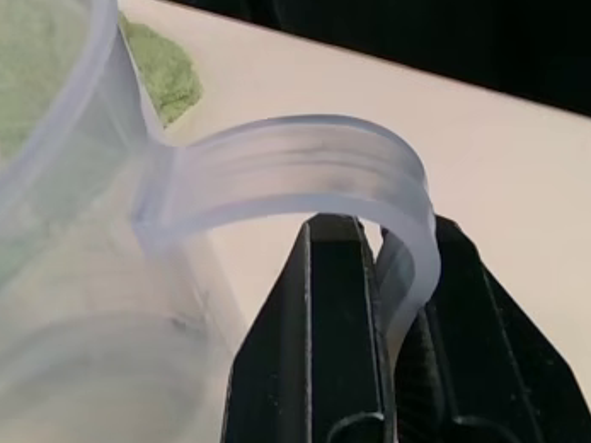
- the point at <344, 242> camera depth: 7.6cm.
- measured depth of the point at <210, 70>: 26.8cm.
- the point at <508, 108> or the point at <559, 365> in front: The point at <559, 365>.
